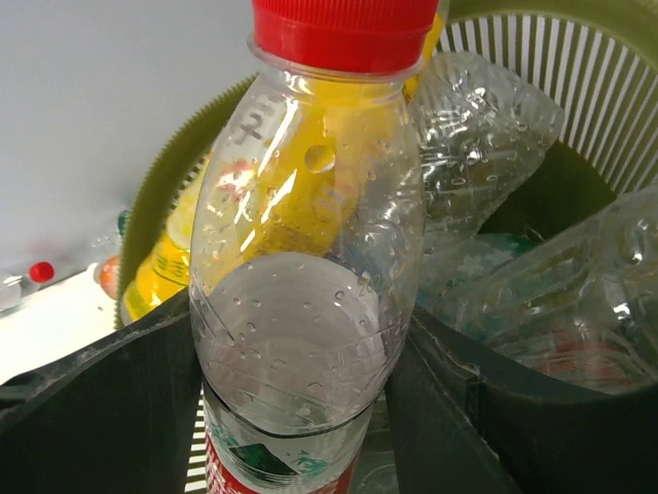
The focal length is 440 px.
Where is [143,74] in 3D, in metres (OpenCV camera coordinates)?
(-0.183, -0.170, 0.423)

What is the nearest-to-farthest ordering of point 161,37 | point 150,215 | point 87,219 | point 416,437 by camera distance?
point 416,437
point 150,215
point 161,37
point 87,219

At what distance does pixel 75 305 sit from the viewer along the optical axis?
2.102 feet

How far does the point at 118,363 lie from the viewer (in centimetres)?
8.1

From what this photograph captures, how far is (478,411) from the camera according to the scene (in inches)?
2.60

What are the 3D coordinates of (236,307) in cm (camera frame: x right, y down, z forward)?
(-2.1, 1.3, 9.8)

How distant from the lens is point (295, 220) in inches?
3.74

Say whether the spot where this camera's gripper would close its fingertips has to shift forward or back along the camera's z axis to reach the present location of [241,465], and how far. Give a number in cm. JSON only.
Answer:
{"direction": "back", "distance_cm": 3.5}

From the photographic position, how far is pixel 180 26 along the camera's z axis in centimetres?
38.8

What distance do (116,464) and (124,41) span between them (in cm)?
41.8

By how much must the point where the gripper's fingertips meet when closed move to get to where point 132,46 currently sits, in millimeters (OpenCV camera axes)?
(-170, -203, 247)

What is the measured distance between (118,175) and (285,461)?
1.703 ft

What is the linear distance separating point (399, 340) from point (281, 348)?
28mm

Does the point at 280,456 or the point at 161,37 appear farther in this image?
the point at 161,37

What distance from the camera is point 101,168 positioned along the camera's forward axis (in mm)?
525

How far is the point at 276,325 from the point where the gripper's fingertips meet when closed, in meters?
0.051

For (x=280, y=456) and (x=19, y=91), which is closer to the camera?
(x=280, y=456)

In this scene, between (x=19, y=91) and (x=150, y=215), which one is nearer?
(x=150, y=215)

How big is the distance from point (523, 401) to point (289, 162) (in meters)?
0.061

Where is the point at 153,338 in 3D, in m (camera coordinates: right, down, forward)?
(-0.038, 0.020, 0.095)

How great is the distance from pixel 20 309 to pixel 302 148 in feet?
2.565

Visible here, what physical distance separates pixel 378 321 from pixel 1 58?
0.453m

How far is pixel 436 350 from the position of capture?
0.093 m

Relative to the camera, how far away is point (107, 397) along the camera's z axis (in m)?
0.064

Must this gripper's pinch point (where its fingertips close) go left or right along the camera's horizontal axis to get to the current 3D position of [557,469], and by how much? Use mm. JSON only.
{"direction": "right", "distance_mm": 38}

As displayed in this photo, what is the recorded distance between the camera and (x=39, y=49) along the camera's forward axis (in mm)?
379

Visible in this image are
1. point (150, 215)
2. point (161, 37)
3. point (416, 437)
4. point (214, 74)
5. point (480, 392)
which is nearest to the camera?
point (480, 392)
